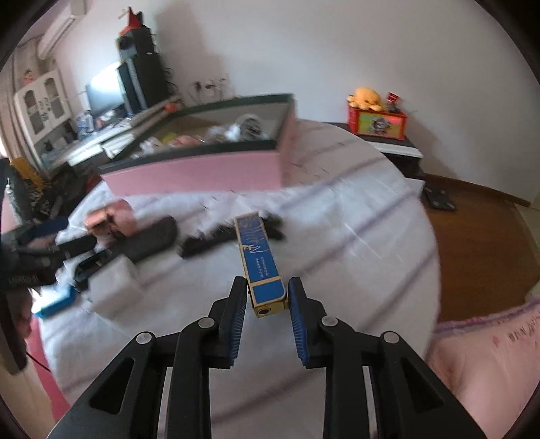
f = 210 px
(1) distance from camera to the surface at (216, 161)?
1: 0.20 m 2: 0.13 m 3: 0.32 m 4: 0.52 m
Solution: 1: 0.20 m
(2) With the surface at (274, 338) as zero, what's the depth of the surface at (167, 91)?
1: 0.91 m 2: 0.55 m
Solution: 1: 0.91 m
(3) Any idea how far the surface at (263, 317) is from the surface at (161, 78)?
1: 1.02 m 2: 2.13 m 3: 1.47 m
Solution: 3: 1.47 m
(4) Estimate depth: the surface at (209, 216).
1: 0.20 m 2: 0.12 m 3: 0.07 m
Solution: 1: 0.20 m
